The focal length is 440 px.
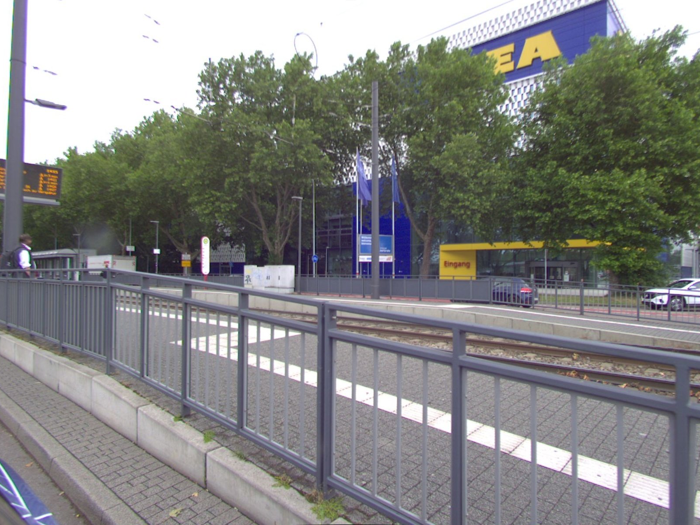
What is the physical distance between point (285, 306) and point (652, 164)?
23379mm

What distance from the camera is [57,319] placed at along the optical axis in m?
5.06

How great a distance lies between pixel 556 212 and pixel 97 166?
4391 cm

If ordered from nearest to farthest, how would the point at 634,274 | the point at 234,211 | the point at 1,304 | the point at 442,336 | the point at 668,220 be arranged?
1. the point at 1,304
2. the point at 442,336
3. the point at 668,220
4. the point at 634,274
5. the point at 234,211

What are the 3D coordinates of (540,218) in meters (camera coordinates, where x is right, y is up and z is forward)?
(13.61, 3.04, 30.93)

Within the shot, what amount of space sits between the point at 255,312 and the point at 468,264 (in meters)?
43.3

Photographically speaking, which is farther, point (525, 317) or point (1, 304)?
point (525, 317)

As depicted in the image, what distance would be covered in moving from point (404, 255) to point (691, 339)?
53.0 metres

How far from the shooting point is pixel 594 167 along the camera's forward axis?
2925 cm

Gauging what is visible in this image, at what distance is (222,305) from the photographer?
2005 cm

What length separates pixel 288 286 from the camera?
841 inches

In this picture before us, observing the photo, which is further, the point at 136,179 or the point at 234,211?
the point at 136,179

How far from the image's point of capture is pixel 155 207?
48.7 metres

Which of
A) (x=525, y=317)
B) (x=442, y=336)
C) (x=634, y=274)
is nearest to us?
(x=442, y=336)

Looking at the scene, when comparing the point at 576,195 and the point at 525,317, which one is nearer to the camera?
the point at 525,317

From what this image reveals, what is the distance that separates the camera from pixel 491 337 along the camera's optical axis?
34.4ft

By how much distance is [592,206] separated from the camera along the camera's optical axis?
2564cm

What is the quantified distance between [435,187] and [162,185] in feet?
89.6

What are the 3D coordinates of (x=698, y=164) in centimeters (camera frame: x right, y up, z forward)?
(1907, 520, 2373)

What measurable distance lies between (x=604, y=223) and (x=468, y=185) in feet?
29.9

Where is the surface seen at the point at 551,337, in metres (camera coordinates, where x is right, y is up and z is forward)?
(4.44, -1.62, 9.57)

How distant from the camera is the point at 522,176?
32654 millimetres

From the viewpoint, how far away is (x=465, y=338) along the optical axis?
10.6 metres
